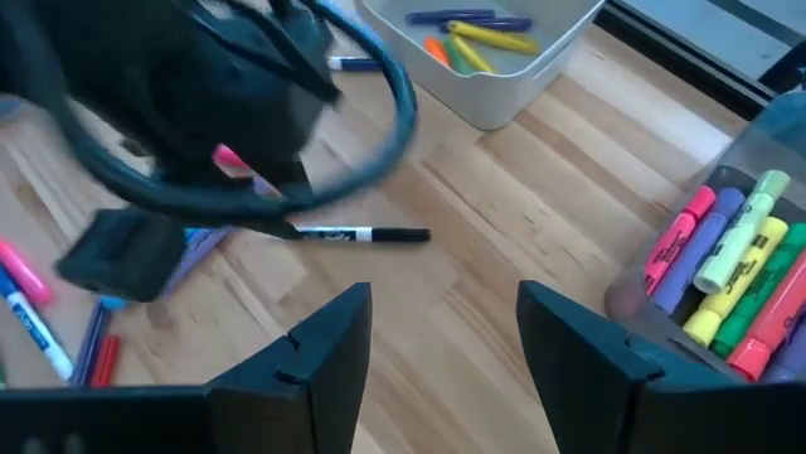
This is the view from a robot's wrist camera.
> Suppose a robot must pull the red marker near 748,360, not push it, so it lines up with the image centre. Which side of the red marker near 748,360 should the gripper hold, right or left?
left
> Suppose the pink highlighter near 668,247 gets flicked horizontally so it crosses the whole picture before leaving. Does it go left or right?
left
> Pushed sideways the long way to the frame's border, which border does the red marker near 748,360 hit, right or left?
left
